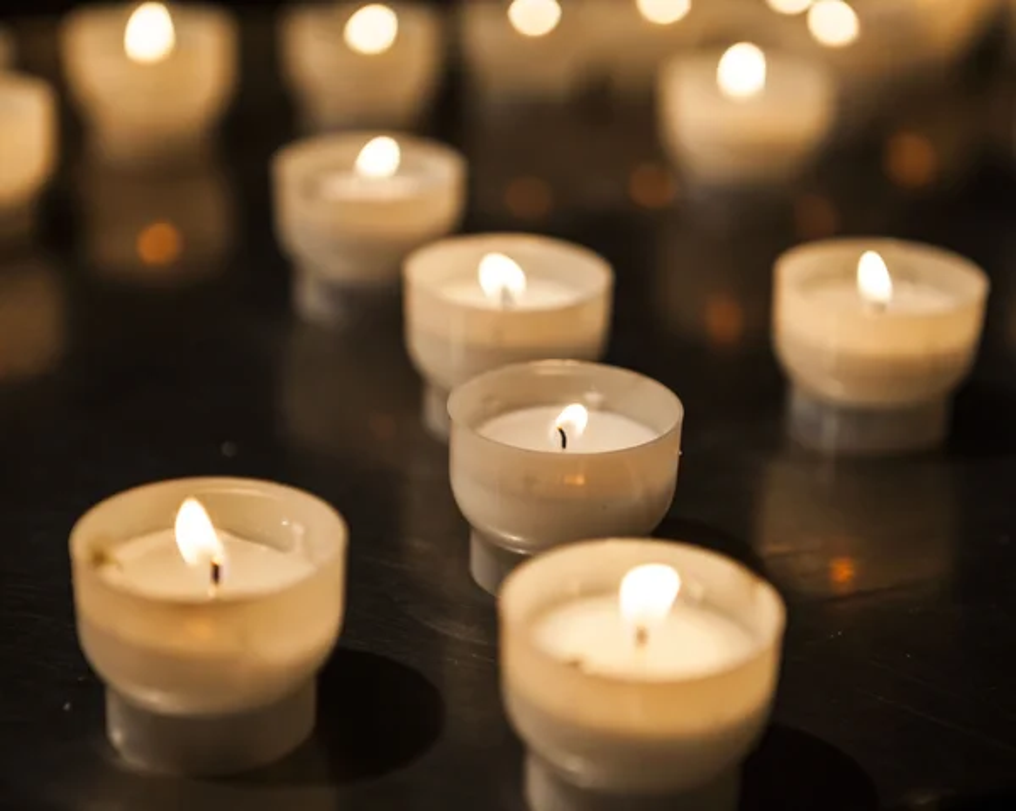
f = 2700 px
Planning a pinch grasp on the tealight candle at 207,618: how wide is it?
Roughly 5.8cm
Width of the candle flame at 197,535 please.
Roughly 0.8cm
Report the longest visible dimension of the candle flame at 197,535.
Roughly 1.4cm
Could you tell me how far apart the tealight candle at 207,618 and the rim of candle holder at 630,556 really are?
Roughly 8.7cm
